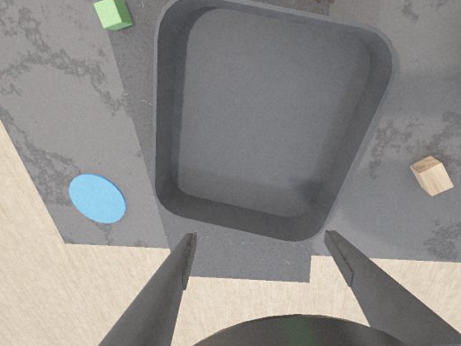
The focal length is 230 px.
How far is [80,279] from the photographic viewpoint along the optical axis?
178.2 cm

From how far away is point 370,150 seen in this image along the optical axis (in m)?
0.28

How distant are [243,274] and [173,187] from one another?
8.41 inches

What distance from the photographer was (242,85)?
0.26m

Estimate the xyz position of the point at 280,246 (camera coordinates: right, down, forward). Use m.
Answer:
(0.084, 0.121, 0.379)

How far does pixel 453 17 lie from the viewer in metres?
0.21

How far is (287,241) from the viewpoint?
30.2 centimetres

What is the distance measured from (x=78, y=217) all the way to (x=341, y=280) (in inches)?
57.45

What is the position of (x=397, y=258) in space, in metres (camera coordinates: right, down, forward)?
(0.264, 0.134, 0.355)

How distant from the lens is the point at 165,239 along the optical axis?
41.6 centimetres

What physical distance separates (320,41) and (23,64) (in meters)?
0.37

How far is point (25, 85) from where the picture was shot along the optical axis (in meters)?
0.32

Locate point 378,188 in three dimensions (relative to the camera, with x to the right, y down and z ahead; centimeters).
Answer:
(20.3, 2.2, 30.5)

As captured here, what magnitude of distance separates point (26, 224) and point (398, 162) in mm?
2058

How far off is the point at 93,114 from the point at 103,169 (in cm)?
8.9

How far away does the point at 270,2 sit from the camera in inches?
8.82

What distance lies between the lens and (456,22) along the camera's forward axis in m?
0.21

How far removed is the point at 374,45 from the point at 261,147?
160 mm
